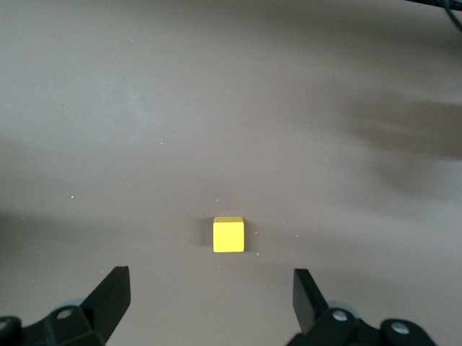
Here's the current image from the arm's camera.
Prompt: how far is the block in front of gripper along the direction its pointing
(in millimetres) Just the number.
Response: 282

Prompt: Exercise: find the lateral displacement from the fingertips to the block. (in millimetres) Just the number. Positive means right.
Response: 6

